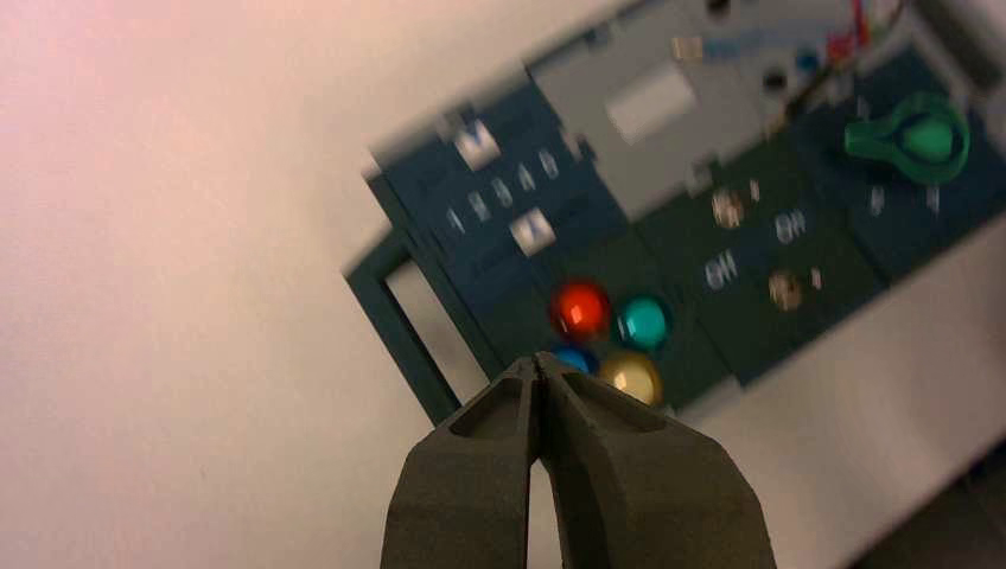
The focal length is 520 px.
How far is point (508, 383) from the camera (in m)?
0.108
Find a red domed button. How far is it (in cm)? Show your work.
Location: (581, 307)
Edges: (581, 281), (581, 339)
Span in pixels = 339 − 281 = 58 px
Physical span ≈ 3.0 cm
Distance from the camera = focal length × physical span ÷ span in pixels = 520 × 3.0 ÷ 58 = 26.9 cm
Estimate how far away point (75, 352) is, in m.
0.348
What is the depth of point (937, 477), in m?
0.341
